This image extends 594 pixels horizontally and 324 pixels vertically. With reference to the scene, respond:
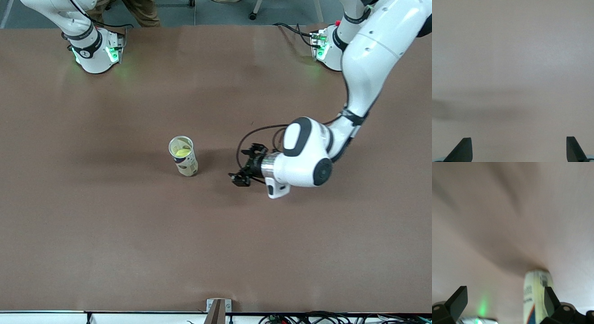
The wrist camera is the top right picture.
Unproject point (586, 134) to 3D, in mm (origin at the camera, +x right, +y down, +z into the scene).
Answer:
(290, 211, 600)

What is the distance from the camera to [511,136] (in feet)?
2.075

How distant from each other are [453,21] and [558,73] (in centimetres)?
44.0

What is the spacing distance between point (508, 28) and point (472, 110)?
341 mm

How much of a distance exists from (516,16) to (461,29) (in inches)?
8.22

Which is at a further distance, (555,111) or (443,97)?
(443,97)

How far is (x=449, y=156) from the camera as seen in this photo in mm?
122

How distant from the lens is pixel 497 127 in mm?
634

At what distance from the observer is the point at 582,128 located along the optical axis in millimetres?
600

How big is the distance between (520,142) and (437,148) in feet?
1.090

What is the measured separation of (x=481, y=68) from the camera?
62.2 cm

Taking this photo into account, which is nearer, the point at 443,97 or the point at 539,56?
the point at 539,56

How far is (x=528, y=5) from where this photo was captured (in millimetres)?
583

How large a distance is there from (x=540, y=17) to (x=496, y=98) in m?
0.344

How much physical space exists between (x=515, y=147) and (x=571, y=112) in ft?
0.853

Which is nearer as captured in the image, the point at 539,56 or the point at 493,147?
the point at 539,56

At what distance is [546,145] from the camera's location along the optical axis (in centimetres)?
62.1

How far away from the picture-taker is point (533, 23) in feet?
1.926

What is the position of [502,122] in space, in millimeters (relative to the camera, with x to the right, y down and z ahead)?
(-41, 160, 631)

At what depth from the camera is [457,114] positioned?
2.120 ft

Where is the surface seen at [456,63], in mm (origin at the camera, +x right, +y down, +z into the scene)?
(-211, -64, 630)
